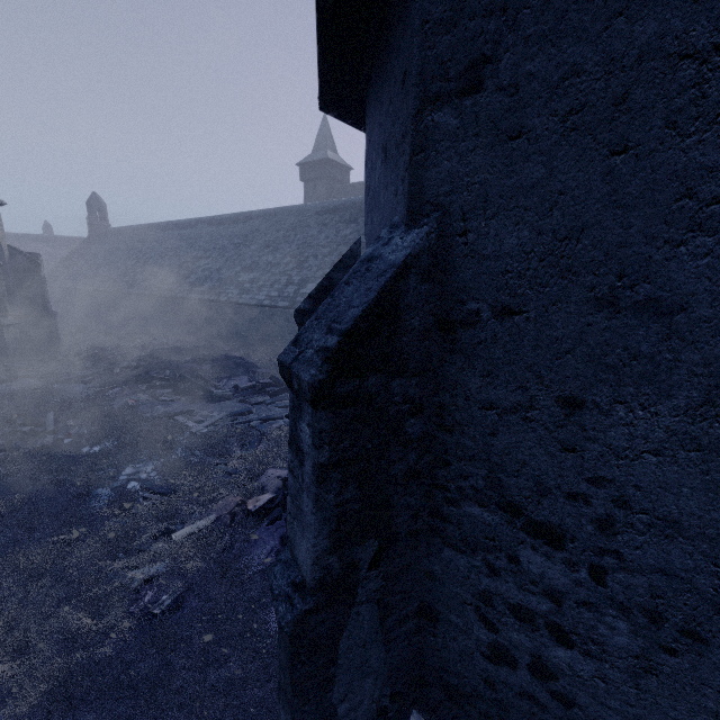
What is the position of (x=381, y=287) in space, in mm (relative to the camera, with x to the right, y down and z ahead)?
(146, -482, 2391)

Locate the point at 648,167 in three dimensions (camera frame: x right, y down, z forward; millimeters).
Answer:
(1529, -1022, 1907)

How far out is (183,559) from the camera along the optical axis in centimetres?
550

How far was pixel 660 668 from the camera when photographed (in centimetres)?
235

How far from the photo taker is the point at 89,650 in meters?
4.44

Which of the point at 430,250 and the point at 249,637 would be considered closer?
the point at 430,250

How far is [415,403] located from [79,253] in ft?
164

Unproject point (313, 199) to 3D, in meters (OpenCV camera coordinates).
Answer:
(-4.92, -16.89, 37.94)

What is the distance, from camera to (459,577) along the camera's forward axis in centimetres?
309

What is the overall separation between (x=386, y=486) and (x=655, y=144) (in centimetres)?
266

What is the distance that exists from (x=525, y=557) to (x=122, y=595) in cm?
574

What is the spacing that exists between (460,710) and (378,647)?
1085 millimetres

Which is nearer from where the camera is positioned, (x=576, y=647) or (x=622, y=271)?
(x=622, y=271)

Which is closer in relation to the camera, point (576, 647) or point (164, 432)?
point (576, 647)

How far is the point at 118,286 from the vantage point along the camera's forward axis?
1162 inches

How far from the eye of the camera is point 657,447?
212cm

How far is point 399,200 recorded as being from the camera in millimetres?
2998

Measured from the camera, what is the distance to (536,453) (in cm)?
253

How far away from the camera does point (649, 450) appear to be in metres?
2.15

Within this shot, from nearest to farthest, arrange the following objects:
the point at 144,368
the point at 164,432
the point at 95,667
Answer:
the point at 95,667
the point at 164,432
the point at 144,368

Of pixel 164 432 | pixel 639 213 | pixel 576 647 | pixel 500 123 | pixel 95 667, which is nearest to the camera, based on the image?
pixel 639 213

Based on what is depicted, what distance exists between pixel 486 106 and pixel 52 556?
26.5 feet

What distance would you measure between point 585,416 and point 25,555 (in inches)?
310
